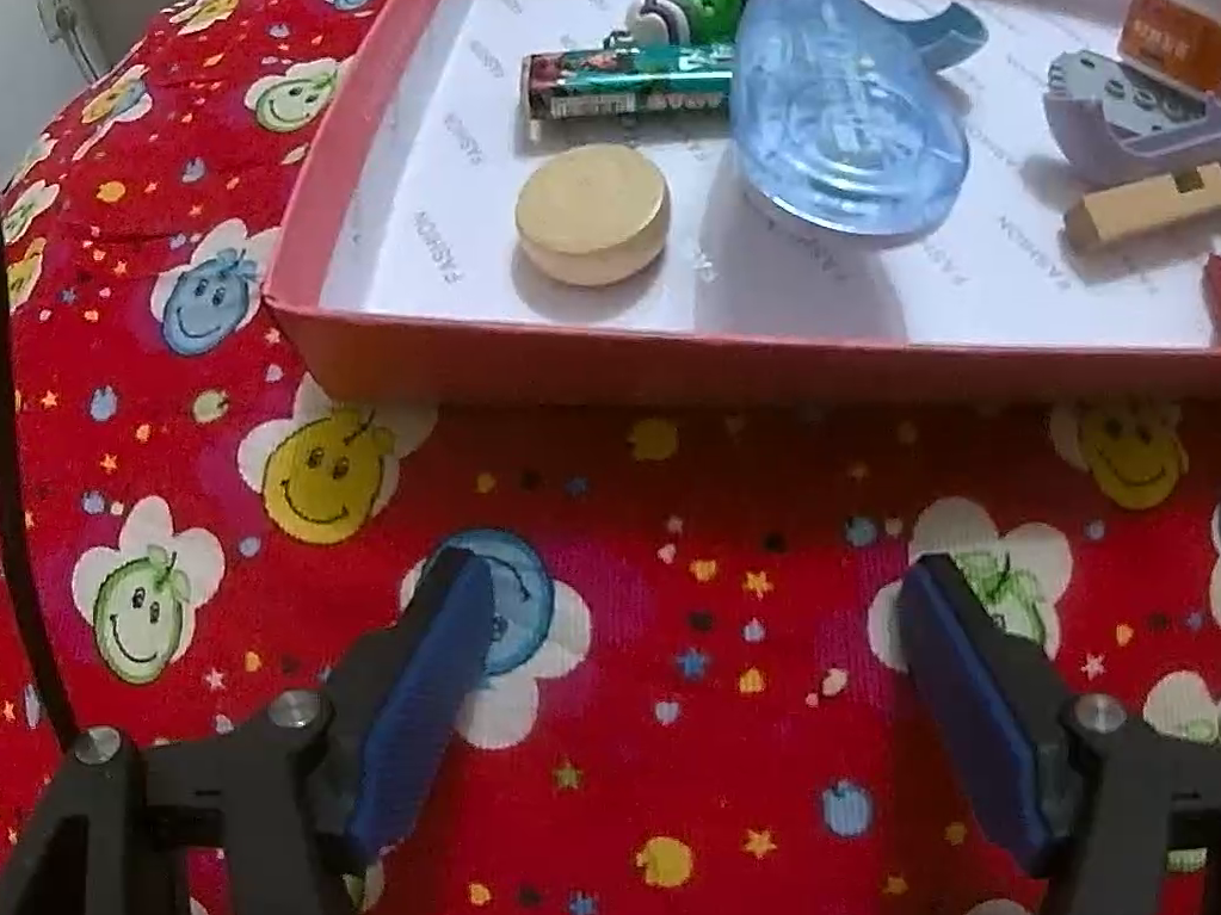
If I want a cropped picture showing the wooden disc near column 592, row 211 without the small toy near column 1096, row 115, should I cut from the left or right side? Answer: right
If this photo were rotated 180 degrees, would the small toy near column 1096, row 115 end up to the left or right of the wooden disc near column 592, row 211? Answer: left
